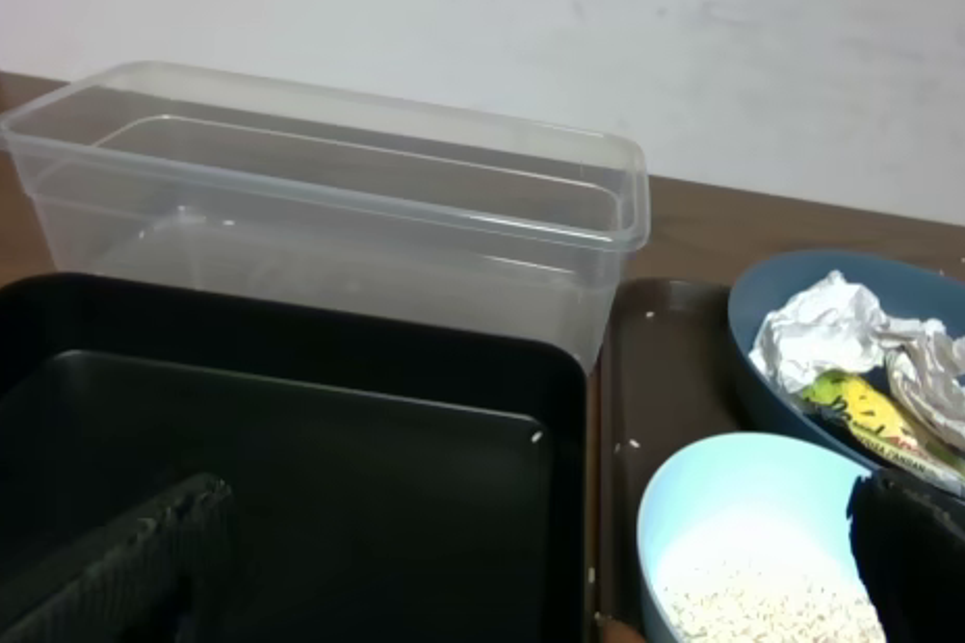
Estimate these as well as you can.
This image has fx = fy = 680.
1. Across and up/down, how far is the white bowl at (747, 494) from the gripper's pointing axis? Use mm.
Right by 87 mm, down by 136 mm
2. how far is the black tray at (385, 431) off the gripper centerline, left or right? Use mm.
Left by 73 mm
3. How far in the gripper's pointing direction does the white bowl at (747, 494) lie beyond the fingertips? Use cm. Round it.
14 cm
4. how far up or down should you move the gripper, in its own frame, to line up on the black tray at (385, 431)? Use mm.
Down by 135 mm
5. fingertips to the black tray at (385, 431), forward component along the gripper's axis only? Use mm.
180 mm
